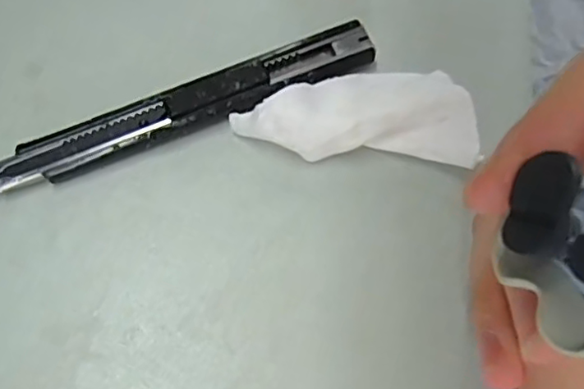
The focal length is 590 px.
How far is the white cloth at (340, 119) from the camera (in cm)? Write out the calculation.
Endpoints: (229, 116), (477, 127)
Actual span ≈ 8.1 cm
Span in the image = √((477 - 229)² + (127 - 116)²) = 248 px
Depth = focal length · actual span / span in the image = 590 · 8.1 / 248 = 19.3 cm
